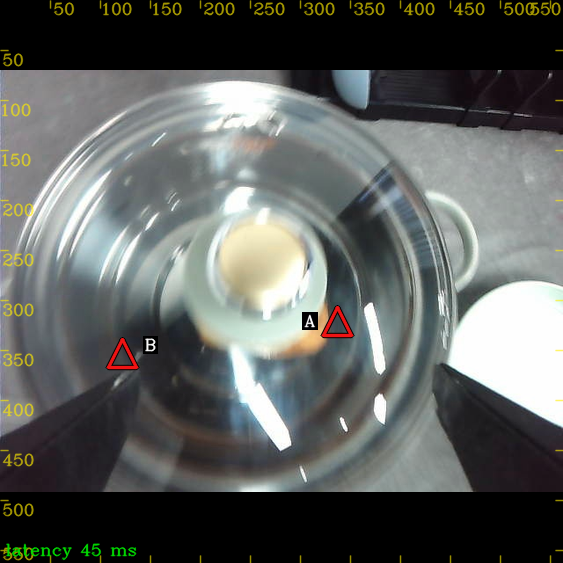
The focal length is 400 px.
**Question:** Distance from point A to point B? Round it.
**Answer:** Approximately 6 in.

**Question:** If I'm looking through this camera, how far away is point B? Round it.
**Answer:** Approximately 11 in.

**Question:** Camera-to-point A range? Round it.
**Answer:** Approximately 13 in.

